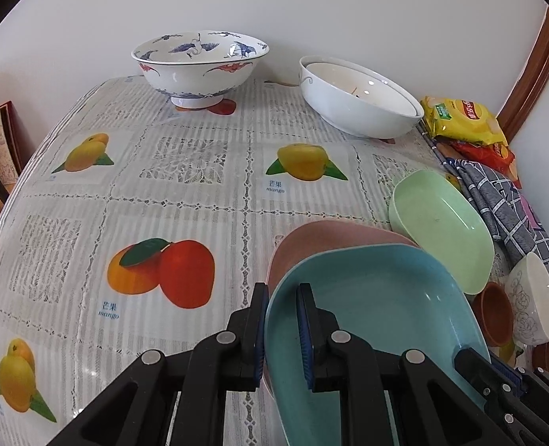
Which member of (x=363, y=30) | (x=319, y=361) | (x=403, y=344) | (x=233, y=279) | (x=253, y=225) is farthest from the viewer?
(x=363, y=30)

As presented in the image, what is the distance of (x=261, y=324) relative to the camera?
0.292 ft

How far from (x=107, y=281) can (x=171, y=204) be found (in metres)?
0.083

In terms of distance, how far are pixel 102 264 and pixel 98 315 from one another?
0.039 meters

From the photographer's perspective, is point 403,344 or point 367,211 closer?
point 403,344

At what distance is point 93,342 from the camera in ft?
0.382

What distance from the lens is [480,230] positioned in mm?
221

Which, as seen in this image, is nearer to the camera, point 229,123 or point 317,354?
point 317,354

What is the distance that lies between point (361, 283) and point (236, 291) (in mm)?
83

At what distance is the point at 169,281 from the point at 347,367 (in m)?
0.133

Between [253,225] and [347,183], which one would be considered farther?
[347,183]

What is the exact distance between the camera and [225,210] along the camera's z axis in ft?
0.651

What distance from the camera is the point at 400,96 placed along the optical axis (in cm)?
32.6

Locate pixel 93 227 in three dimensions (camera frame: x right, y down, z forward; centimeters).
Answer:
(-15.1, 0.2, 16.4)

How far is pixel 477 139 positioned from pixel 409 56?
8.15 inches

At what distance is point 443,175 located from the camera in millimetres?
306

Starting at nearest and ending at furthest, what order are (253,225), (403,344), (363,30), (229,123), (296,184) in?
1. (403,344)
2. (253,225)
3. (296,184)
4. (229,123)
5. (363,30)

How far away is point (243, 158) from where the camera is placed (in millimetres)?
236

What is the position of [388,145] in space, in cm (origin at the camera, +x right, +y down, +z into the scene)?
(16.7, -11.5, 32.0)

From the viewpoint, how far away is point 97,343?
11.7 centimetres

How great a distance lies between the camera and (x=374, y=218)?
0.226 meters

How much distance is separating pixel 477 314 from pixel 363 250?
0.150m

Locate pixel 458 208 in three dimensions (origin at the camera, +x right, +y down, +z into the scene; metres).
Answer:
(0.233, -0.021, 0.245)
